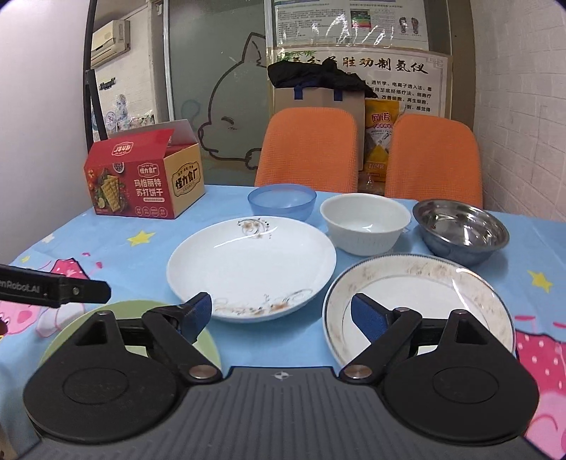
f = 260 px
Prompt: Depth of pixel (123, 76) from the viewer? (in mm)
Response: 1509 mm

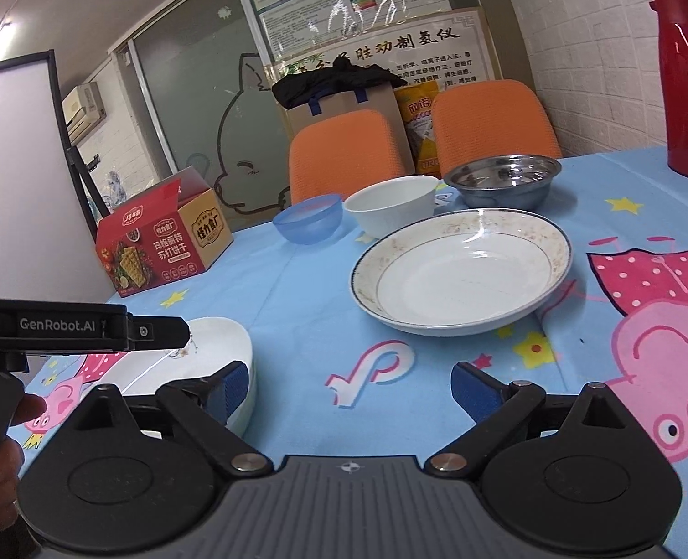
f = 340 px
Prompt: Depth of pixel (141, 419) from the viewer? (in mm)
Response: 74 mm

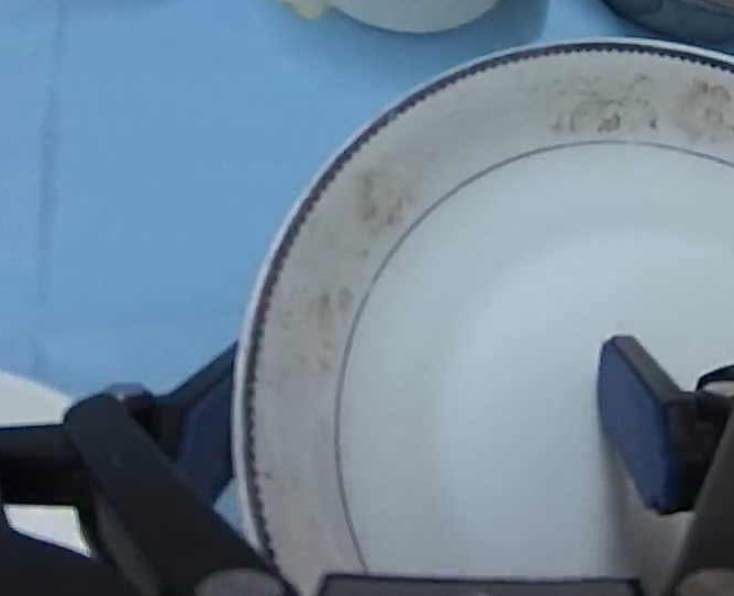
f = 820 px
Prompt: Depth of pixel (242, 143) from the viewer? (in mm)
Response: 276 mm

